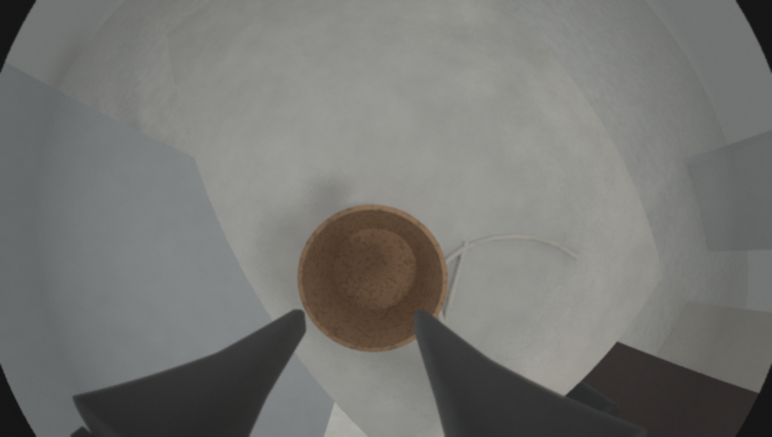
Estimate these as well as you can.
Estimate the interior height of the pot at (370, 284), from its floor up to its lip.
0.075 m

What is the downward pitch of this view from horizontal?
85°

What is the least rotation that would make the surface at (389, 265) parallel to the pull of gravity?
90°

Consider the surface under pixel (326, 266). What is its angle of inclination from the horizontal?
80°

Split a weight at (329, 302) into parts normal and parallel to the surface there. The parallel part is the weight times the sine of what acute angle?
81°

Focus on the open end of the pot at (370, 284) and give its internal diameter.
0.107 m

